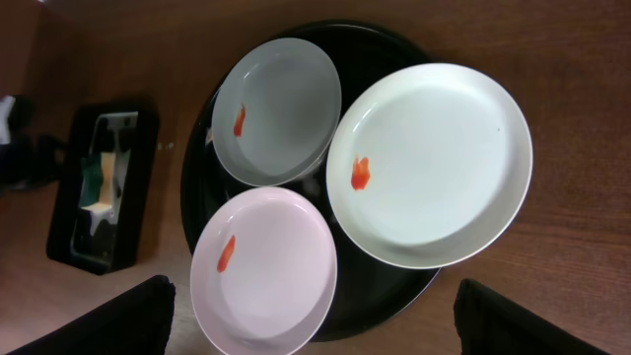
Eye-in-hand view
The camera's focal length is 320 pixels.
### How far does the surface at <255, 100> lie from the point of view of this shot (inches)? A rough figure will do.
17 inches

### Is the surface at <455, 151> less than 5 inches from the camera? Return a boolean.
False

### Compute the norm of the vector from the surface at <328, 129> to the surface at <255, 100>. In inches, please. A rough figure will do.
5 inches

